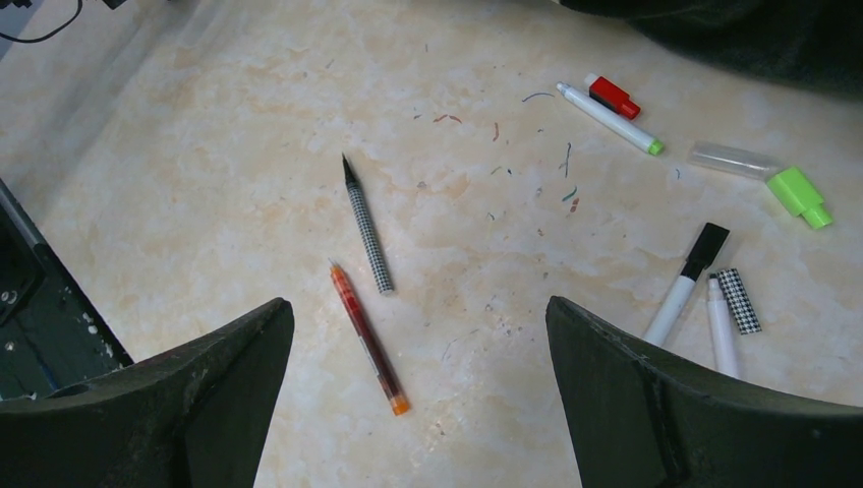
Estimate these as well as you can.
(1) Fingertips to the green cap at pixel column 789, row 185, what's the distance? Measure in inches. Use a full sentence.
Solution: The Euclidean distance from the gripper fingertips to the green cap at pixel column 789, row 185 is 8.7 in.
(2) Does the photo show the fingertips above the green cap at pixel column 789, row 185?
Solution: No.
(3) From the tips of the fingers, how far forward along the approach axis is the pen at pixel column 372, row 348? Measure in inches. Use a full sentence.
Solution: The forward distance from the fingertips along the approach axis to the pen at pixel column 372, row 348 is 2.4 in.
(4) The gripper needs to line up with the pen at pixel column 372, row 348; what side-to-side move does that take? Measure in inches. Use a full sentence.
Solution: For the fingers to line up with the pen at pixel column 372, row 348, the hand should shift 1.4 in left.
